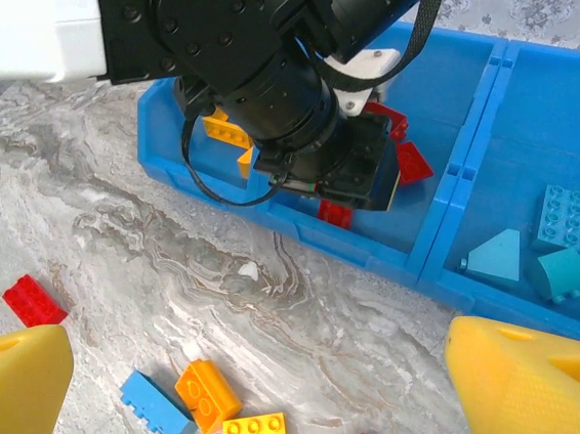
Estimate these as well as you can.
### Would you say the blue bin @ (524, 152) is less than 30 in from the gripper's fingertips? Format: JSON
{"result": true}

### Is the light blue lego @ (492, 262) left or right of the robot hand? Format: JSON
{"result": "right"}

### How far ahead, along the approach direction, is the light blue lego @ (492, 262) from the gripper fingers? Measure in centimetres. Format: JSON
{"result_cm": 20.2}

